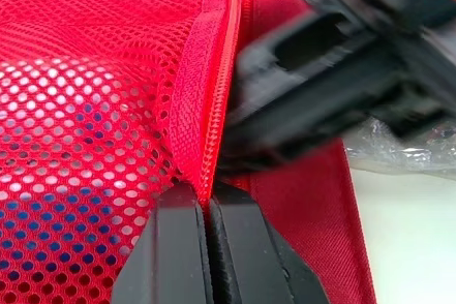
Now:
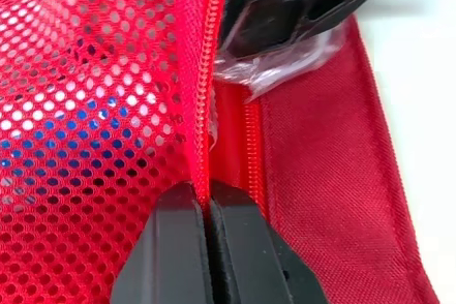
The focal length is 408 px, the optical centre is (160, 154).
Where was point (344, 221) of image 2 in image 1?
out of view
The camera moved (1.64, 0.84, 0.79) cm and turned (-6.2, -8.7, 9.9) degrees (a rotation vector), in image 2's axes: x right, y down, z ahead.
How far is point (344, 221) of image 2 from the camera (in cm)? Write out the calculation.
Same point in image 1: out of view, so can't triangulate
Depth ≈ 10.4 cm
